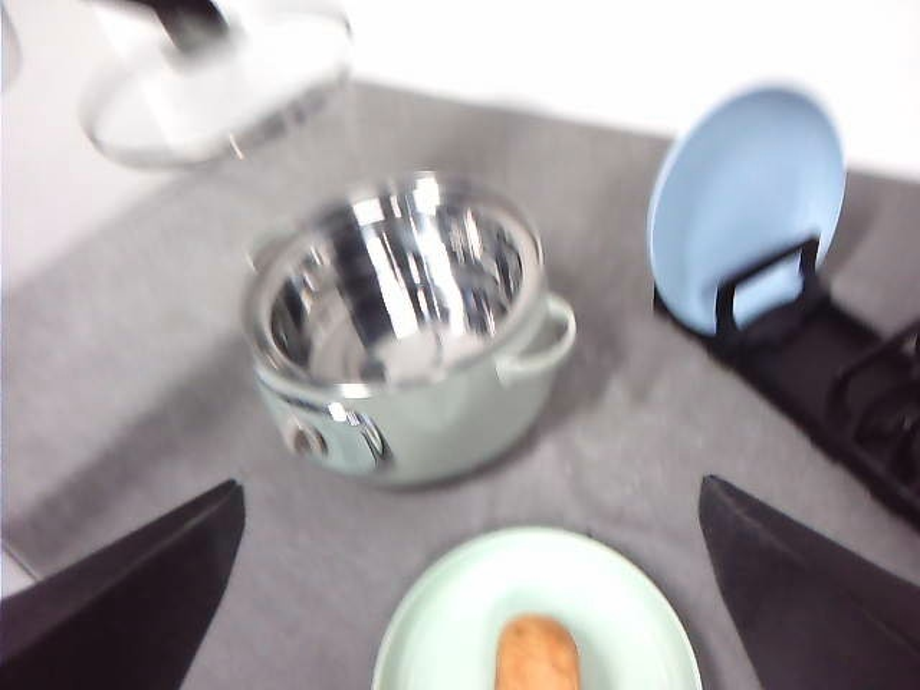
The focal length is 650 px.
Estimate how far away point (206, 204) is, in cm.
87.9
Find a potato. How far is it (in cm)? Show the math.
Location: (538, 656)
Edges: (498, 651), (578, 651)
Size in the image = 578 − 498 = 80 px
Physical size ≈ 4.8 cm
Distance = focal length × physical size / size in the image = 650 × 4.8 / 80 = 39.0 cm
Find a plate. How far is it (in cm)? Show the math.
Location: (437, 617)
Edges: (397, 608), (672, 608)
Size in the image = 672 − 397 = 275 px
Physical size ≈ 18.1 cm
Distance = focal length × physical size / size in the image = 650 × 18.1 / 275 = 42.8 cm
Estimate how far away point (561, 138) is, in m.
0.854
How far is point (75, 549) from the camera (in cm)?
54.4
